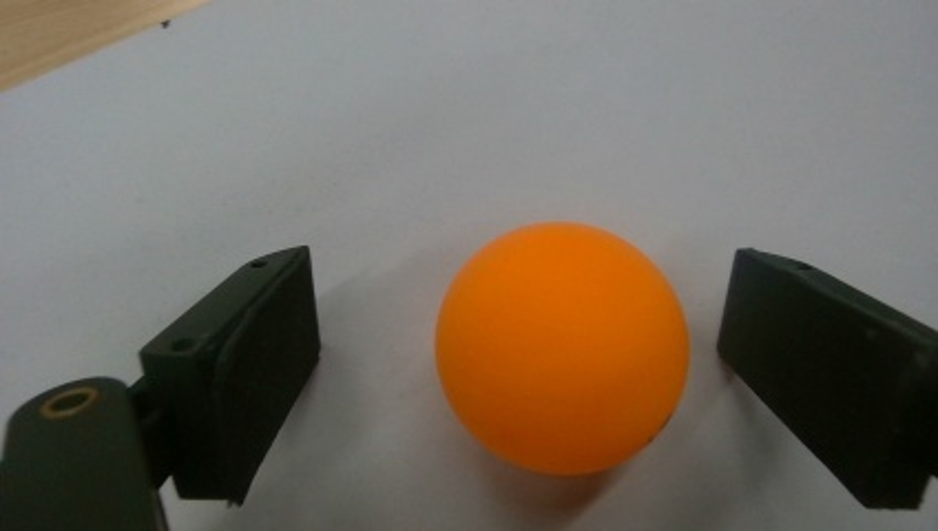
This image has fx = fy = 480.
How far away does the orange ball sit from the point where this was shot (inches)? Leave out the unit.
2.6
To grasp the orange ball, what opening width is needed (inches)? Leave out the unit.
1.5
